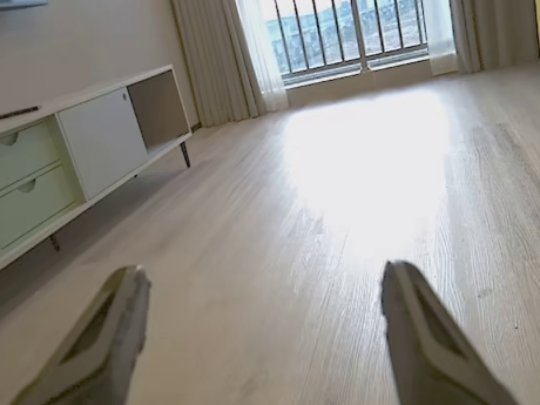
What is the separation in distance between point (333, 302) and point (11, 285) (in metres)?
1.12

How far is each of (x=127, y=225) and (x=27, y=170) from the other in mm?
508

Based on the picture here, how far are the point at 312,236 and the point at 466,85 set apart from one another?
174.7 cm

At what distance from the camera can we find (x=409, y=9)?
3.47 m

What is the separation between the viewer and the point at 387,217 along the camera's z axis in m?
1.63

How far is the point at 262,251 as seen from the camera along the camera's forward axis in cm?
161.4

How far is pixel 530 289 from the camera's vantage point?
113.2 cm

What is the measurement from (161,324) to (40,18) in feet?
5.14

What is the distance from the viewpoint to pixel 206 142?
3.22 m

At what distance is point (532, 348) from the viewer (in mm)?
971

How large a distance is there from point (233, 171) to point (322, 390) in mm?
1576

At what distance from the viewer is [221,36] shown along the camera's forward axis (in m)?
3.52

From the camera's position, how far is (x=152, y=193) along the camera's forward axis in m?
2.47

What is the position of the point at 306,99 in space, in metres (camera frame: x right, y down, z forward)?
(0.233, -0.643, 3.645)

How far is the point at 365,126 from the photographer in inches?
104.65

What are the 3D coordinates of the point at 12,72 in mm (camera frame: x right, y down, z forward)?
(-960, -484, 2141)

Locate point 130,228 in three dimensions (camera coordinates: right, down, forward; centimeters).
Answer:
(-49.9, 9.5, 209.2)
